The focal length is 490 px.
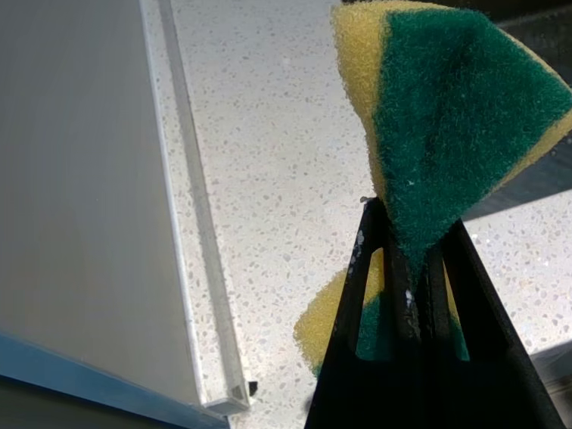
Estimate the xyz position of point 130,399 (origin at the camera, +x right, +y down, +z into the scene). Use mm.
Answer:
(-62, 75, 207)

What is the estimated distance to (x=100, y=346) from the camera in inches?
7.07

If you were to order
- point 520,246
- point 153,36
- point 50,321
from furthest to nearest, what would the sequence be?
point 153,36 → point 520,246 → point 50,321

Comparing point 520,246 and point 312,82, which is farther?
point 312,82

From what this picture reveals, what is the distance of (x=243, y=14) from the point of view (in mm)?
469

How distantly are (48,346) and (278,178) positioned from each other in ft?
0.81

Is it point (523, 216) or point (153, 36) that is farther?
point (153, 36)

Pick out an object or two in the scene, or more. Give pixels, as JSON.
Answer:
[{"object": "sponge", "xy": [455, 110]}]

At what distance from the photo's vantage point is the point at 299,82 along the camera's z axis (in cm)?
42.3

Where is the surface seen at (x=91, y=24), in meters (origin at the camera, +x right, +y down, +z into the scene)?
(-0.103, -0.102, 0.285)

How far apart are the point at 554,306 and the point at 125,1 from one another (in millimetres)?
365

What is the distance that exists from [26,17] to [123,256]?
0.10 m

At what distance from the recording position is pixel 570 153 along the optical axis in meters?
0.59

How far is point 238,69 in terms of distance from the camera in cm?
43.6

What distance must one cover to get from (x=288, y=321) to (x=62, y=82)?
18.7cm

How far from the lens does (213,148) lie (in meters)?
0.40

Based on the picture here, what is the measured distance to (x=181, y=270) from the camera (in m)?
0.30

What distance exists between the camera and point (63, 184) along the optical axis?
0.638 ft
